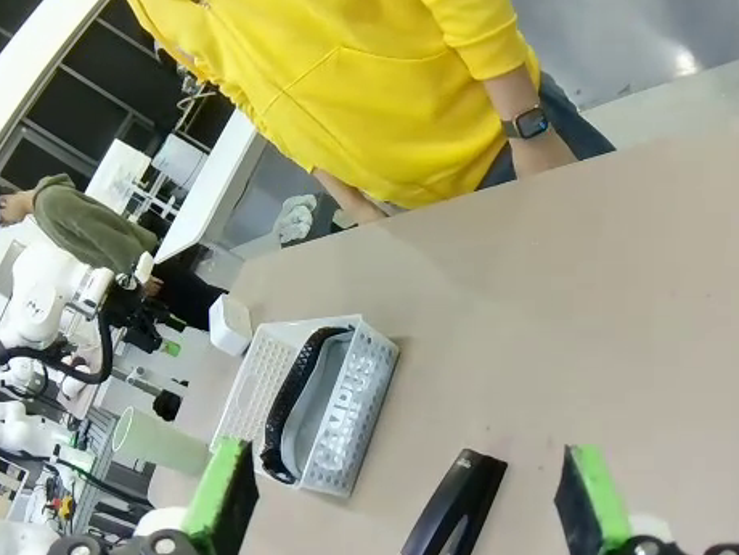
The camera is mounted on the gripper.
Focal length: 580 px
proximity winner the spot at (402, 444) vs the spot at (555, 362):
the spot at (555, 362)
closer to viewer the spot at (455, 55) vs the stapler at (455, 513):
the stapler at (455, 513)
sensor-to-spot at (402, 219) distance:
0.876 m
